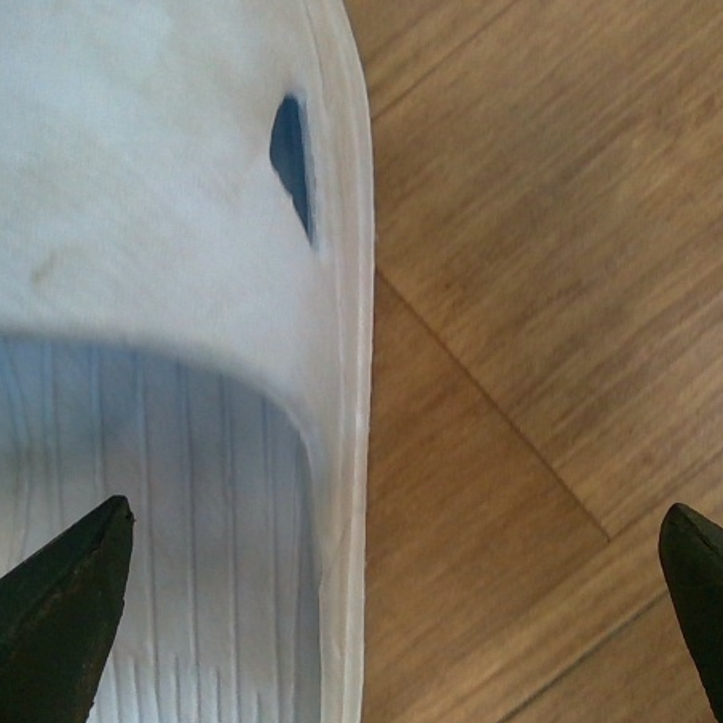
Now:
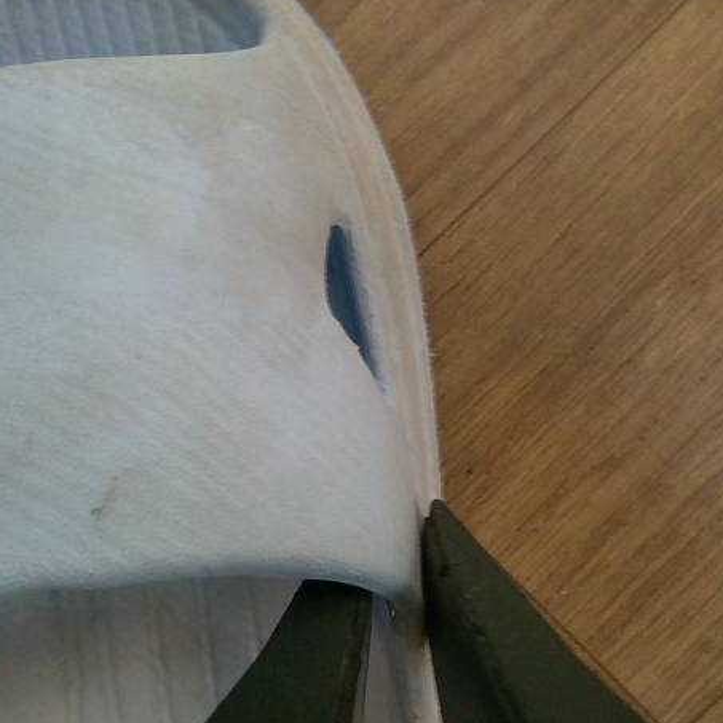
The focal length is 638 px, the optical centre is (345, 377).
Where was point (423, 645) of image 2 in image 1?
moved
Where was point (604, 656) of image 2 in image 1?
[555, 463]
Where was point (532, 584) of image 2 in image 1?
[496, 394]
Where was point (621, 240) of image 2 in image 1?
[605, 82]
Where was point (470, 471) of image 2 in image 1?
[447, 286]
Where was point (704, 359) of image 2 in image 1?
[671, 200]
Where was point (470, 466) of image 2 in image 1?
[447, 282]
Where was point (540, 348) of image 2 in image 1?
[520, 178]
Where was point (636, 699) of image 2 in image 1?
[581, 500]
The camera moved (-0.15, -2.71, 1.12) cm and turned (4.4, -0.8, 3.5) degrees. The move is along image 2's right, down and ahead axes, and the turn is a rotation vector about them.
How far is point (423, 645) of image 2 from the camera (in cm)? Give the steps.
In image 1: it moved, so can't triangulate
Depth by eye ≈ 9.0 cm
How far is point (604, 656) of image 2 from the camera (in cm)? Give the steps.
In image 1: (555, 463)
Lens distortion: small
With the camera's turn undone = (555, 463) rotated by (-4.4, 0.8, -3.5) degrees = (574, 500)
Parallax in y = 500 − 656 = -156 px
Pixels from centre = 500 − 377 = 123 px
Depth = (focal length × move down − pixels from centre × move ahead) / parallax = (638 × (-2.71) − 123 × 1.12) / (-156) = (-1728.98 − 137.76) / (-156) = -1866.74 / (-156) = 12.0 cm
